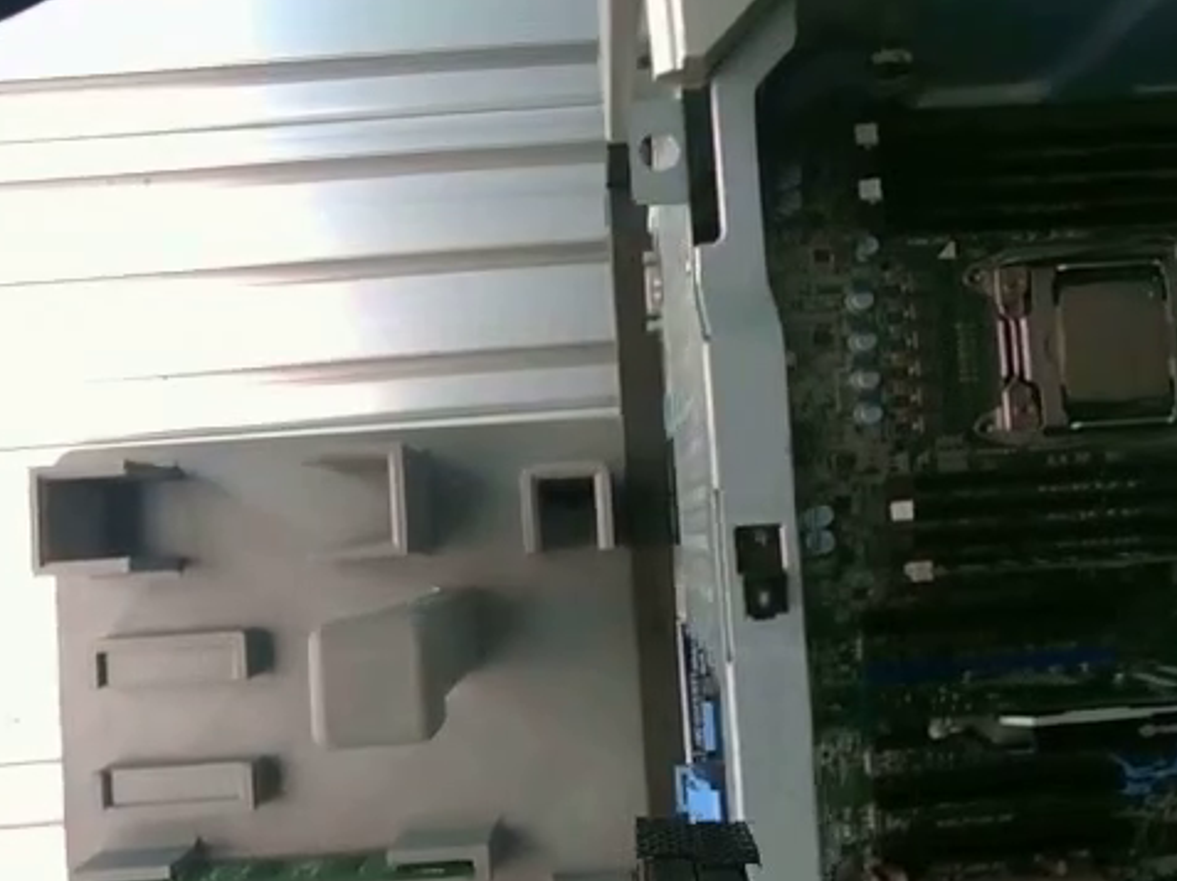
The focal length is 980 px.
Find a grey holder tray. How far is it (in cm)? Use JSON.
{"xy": [339, 739], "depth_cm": 22.5}
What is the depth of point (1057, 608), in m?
0.355
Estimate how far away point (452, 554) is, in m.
0.364
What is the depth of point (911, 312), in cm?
35.5
